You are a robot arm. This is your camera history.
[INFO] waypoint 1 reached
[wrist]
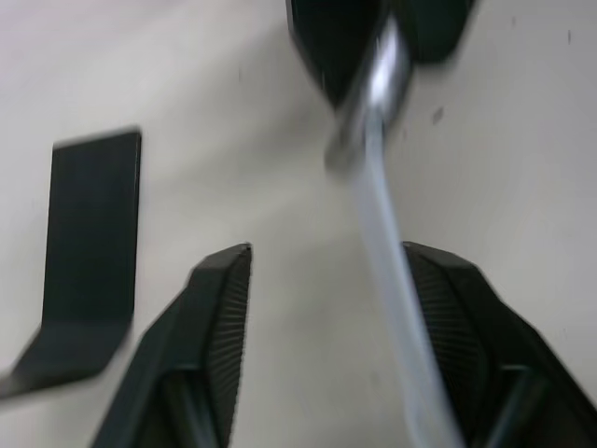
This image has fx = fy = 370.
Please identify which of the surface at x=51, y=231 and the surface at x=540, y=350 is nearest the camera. surface at x=540, y=350
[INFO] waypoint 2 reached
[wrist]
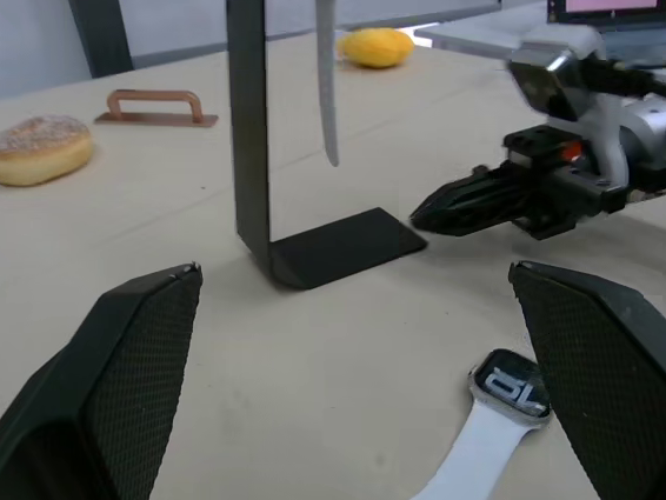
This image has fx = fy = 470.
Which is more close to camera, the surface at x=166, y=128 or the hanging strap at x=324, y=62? hanging strap at x=324, y=62
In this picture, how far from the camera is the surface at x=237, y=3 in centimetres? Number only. 19.3
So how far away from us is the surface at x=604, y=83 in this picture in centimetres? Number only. 23.2
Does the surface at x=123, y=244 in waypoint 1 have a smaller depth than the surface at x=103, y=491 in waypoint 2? no
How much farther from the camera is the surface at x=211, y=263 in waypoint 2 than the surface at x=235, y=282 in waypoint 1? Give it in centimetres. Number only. 21.6
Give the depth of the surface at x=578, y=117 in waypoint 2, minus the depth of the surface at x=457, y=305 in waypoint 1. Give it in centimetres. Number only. 18.9
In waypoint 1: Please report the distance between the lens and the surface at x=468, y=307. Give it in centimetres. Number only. 6.5
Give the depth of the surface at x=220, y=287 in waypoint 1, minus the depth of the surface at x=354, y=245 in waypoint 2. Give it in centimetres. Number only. -23.8
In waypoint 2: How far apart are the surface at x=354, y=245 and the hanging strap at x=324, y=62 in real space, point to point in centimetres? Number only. 12.0
